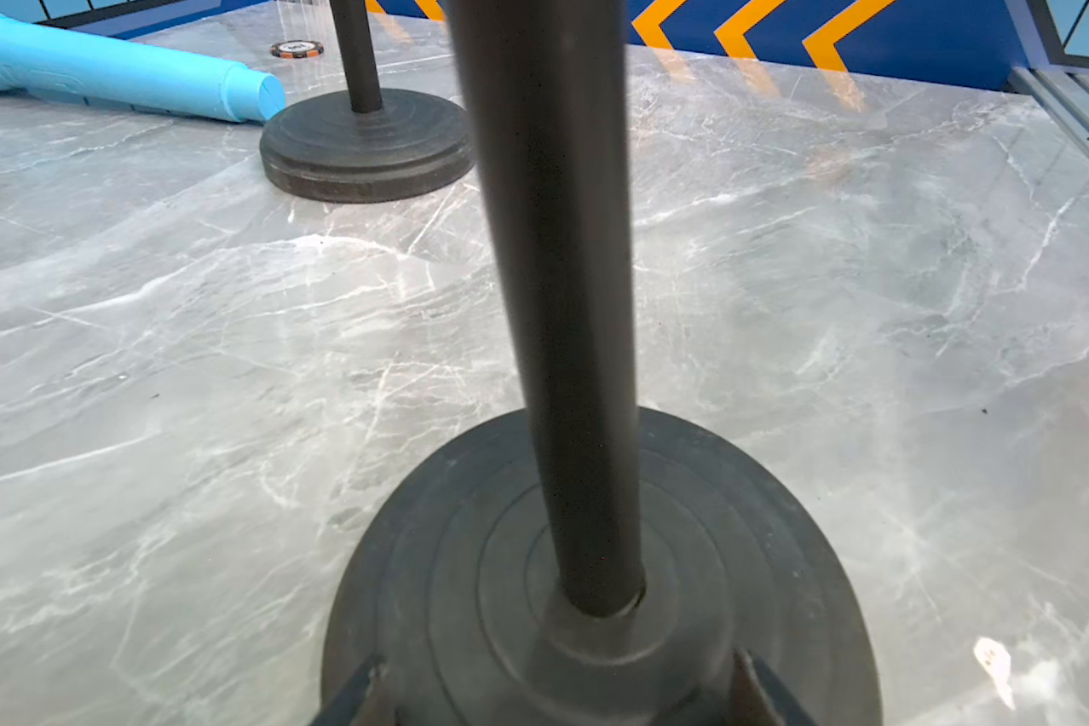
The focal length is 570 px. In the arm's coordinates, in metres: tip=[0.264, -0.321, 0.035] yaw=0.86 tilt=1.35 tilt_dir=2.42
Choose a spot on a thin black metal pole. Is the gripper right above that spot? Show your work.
Thin black metal pole: at (346, 13)
Where the gripper would land: (565, 685)
Gap right in the picture ≈ -0.105 m
Gap up in the picture ≈ 0.269 m
Picture right, in the arm's axes = (cos(yaw), sin(yaw)) = (cos(0.86), sin(0.86)) = (0.652, 0.758)
Picture up, in the arm's axes = (-sin(yaw), cos(yaw)) = (-0.758, 0.652)
Move = gap right × picture right + gap up × picture up = -0.105 × (0.652, 0.758) + 0.269 × (-0.758, 0.652) = (-0.272, 0.096) m
New position = tip + move = (0.264, -0.321) + (-0.272, 0.096) = (-0.008, -0.225) m
Length of the move = √((-0.272)² + 0.096²) = 0.288 m
Lined up (within 0.02 m)? 0.288 ≥ 0.02, so no
